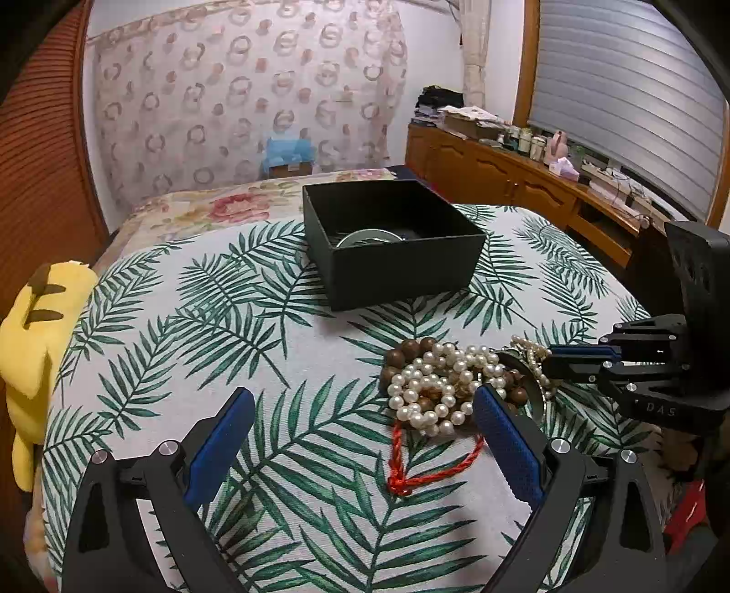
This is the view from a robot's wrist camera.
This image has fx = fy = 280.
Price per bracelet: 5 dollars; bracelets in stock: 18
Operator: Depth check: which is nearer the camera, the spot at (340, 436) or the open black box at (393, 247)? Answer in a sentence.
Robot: The nearer one is the spot at (340, 436).
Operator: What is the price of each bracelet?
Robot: Each bracelet costs 5 dollars.
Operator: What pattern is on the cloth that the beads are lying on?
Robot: The cloth is white with a pattern of green palm-like leaves.
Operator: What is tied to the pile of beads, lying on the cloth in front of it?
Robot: A knotted red cord lies on the cloth in front of the beads.
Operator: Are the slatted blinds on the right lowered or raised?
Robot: The slatted blinds on the right are lowered over the window.
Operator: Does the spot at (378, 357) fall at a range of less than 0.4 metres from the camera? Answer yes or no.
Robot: Yes
